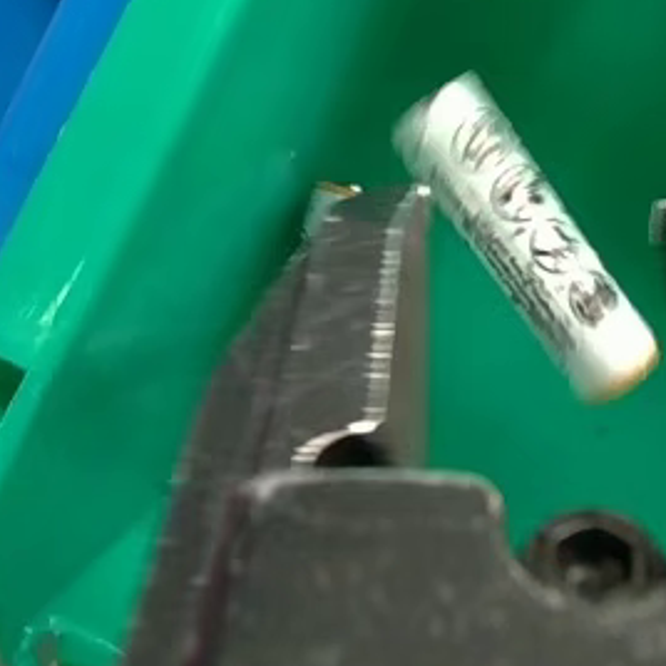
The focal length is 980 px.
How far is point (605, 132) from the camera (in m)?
0.187
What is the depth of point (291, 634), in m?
0.048
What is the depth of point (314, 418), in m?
0.064
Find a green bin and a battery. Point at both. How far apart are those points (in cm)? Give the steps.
Green bin: at (515, 6), depth ≈ 18.8 cm
Battery: at (525, 234), depth ≈ 13.3 cm
Gap across the image ≈ 4.2 cm
Depth gap = 18.8 - 13.3 = 5.5 cm
Total distance = sqrt(gap across the image^2 + depth gap^2) = sqrt(4.2^2 + 5.5^2) = 6.9 cm
